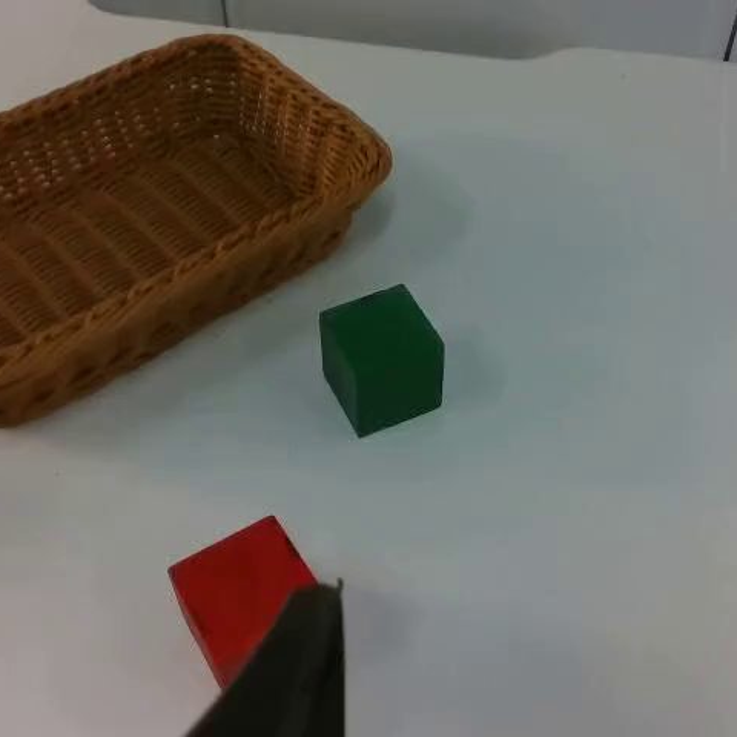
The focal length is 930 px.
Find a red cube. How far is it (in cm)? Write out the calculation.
Pixel: (234, 587)
Opposite edges: (190, 630), (308, 567)
Apparent span = sqrt((308 - 190)^2 + (630 - 567)^2) = 134 px
Actual span: about 5.2 cm
Distance from the camera = focal length * actual span / apparent span = 930 * 5.2 / 134 = 36.1 cm
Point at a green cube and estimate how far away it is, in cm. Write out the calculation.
Pixel: (380, 344)
Opposite edges: (361, 299), (406, 420)
Apparent span = sqrt((406 - 361)^2 + (420 - 299)^2) = 129 px
Actual span: about 6.6 cm
Distance from the camera = focal length * actual span / apparent span = 930 * 6.6 / 129 = 47.6 cm
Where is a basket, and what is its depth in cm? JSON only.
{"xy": [100, 218], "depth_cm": 57.6}
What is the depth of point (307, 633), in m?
0.10
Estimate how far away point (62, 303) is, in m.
0.53
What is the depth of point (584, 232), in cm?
58.0
